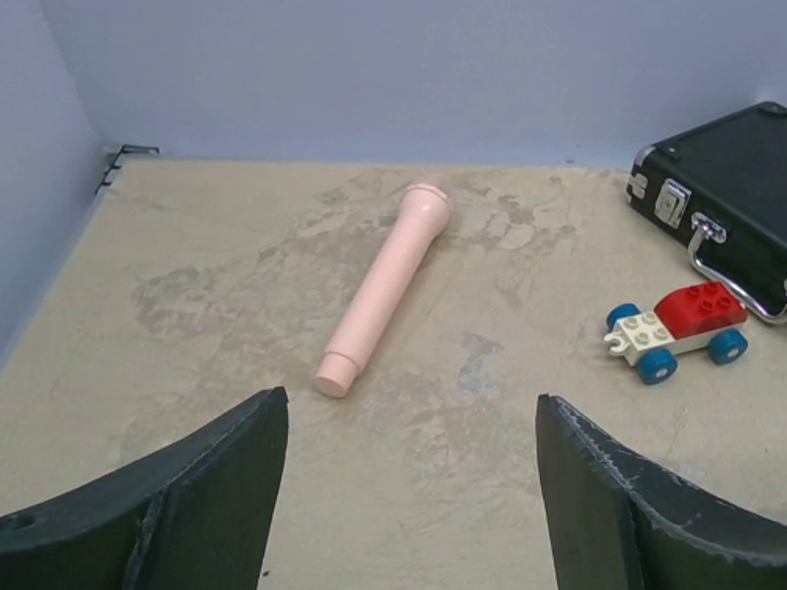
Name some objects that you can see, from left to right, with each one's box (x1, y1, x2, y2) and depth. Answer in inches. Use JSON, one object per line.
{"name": "pink flashlight", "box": [313, 175, 452, 398], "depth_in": 20.6}
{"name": "toy block car", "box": [604, 282, 748, 385], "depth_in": 17.4}

